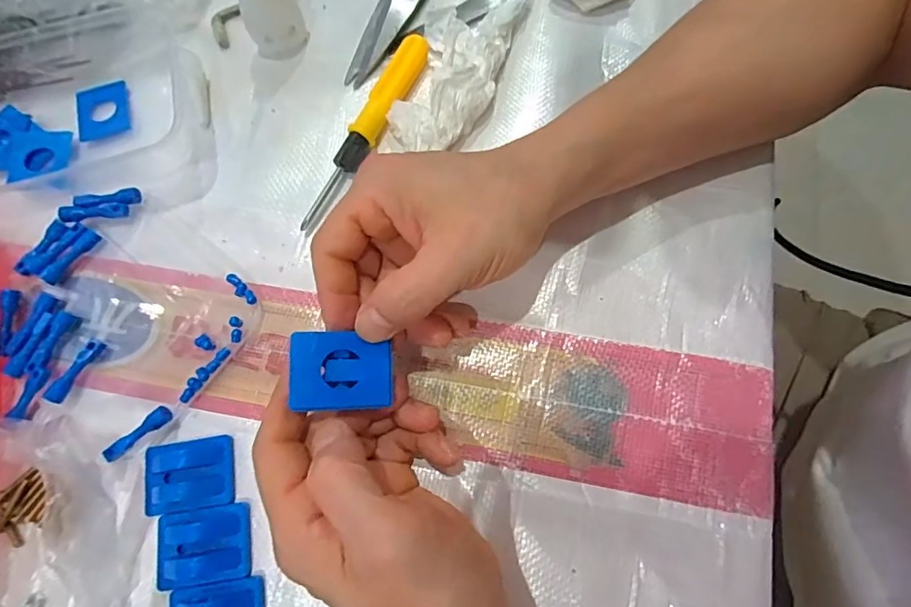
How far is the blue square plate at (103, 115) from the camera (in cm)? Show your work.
Endpoints: (104, 83), (104, 141)
Actual span ≈ 3.7 cm
Apparent span = 141 − 83 = 58 px
Focal length ≈ 500 px
Depth = focal length × actual span / apparent span = 500 × 3.7 / 58 = 31.9 cm
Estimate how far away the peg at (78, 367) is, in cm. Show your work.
Endpoints: (101, 342), (47, 402)
Actual span ≈ 4.4 cm
Apparent span = √((101 − 47)² + (402 − 342)²) = 81 px
Depth = focal length × actual span / apparent span = 500 × 4.4 / 81 = 27.2 cm
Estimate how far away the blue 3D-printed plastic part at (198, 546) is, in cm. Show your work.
Endpoints: (157, 546), (251, 546)
Actual span ≈ 4.6 cm
Apparent span = 251 − 157 = 94 px
Depth = focal length × actual span / apparent span = 500 × 4.6 / 94 = 24.5 cm
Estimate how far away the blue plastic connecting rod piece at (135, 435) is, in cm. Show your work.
Endpoints: (104, 460), (171, 409)
Actual span ≈ 4.4 cm
Apparent span = √((171 − 104)² + (460 − 409)²) = 84 px
Depth = focal length × actual span / apparent span = 500 × 4.4 / 84 = 26.2 cm
